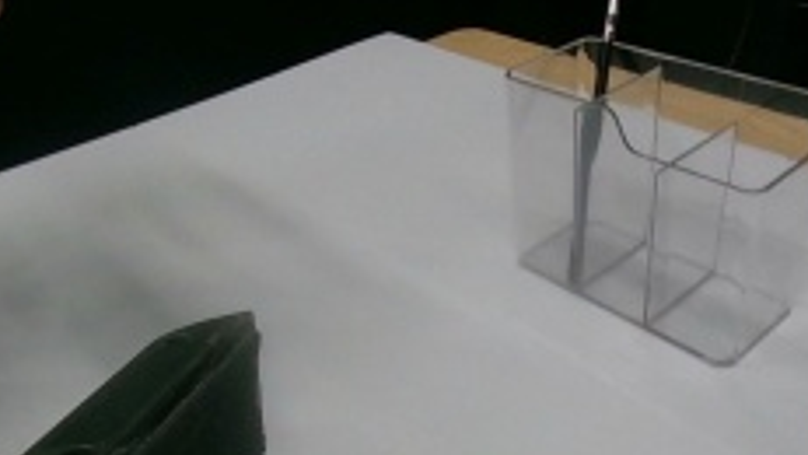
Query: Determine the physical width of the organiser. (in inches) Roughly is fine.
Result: Something like 5 inches.
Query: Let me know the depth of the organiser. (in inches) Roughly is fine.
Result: It's 11 inches away.
